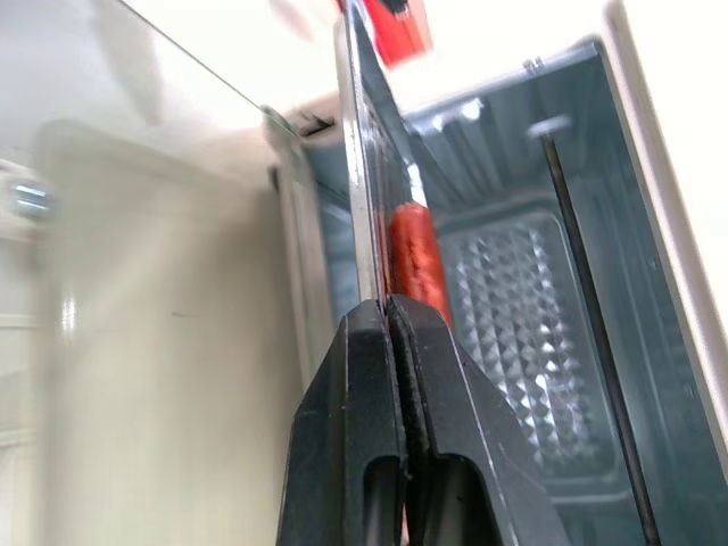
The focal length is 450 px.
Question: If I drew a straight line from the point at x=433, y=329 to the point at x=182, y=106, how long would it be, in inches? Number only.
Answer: 8.2

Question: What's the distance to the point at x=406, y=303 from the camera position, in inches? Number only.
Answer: 3.4

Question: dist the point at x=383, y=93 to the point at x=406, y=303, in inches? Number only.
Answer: 3.8

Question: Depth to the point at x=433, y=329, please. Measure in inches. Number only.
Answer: 2.9

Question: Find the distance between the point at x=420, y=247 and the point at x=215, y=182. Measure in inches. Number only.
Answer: 5.6

